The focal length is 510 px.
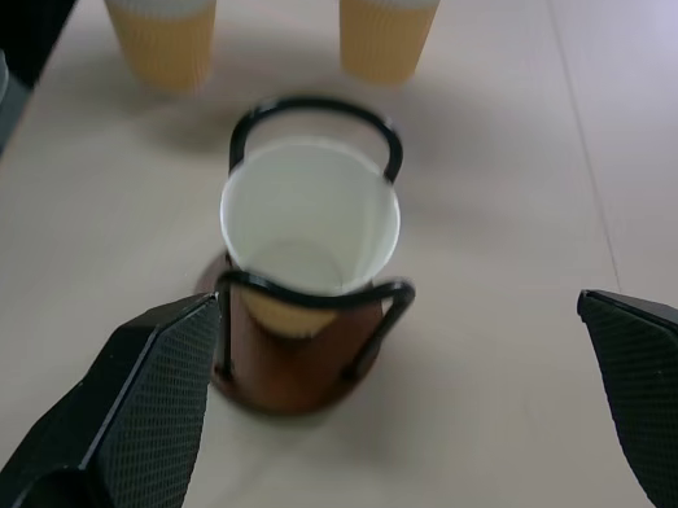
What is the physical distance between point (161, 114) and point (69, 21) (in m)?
0.103

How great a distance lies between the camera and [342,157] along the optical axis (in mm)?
223

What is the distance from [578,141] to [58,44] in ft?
1.288

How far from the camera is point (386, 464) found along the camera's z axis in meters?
0.260

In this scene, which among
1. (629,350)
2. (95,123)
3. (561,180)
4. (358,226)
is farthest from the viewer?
(561,180)

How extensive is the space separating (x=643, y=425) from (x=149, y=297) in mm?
247

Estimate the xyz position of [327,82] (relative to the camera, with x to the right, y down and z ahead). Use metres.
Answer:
(-0.008, -0.126, 0.377)

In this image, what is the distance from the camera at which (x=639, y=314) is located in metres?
0.083

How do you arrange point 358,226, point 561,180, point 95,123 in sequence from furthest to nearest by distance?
point 561,180, point 95,123, point 358,226

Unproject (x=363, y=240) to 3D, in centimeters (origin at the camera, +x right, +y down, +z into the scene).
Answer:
(1.2, -0.6, 25.1)

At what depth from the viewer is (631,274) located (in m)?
0.357

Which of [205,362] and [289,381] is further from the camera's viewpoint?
[289,381]

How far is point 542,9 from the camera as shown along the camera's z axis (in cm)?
49.7

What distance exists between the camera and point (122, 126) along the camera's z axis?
32.5 centimetres

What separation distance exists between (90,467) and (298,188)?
195mm

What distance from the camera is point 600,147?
416mm

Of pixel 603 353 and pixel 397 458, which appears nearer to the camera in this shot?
pixel 603 353

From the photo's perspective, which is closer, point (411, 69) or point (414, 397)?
point (414, 397)

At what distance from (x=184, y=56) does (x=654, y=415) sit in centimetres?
31.7

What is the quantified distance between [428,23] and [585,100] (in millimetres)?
194

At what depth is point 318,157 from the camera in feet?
0.736

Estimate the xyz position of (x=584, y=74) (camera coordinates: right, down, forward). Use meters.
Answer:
(0.223, -0.163, 0.461)

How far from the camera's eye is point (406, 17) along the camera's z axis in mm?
312
